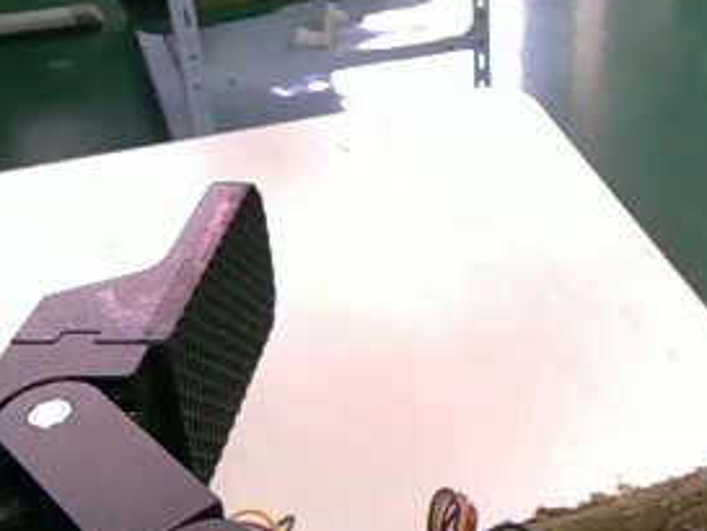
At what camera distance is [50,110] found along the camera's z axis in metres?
2.17

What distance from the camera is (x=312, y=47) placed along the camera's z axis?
178.0 centimetres

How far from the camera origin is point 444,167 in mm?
1016

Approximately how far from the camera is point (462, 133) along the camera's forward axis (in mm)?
1052

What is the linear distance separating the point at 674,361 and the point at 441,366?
0.17 meters

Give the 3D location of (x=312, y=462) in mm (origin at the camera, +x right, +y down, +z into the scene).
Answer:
(-23, 126, 768)

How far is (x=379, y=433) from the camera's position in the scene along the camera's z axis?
781 mm

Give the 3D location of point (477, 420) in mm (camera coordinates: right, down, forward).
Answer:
(86, 104, 777)

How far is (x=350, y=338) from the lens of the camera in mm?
858

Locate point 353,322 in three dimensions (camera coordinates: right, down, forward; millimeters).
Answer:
(4, 41, 872)

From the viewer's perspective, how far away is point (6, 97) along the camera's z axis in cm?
222.4

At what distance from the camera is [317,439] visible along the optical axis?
78.4cm

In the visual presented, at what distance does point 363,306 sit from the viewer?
34.66 inches
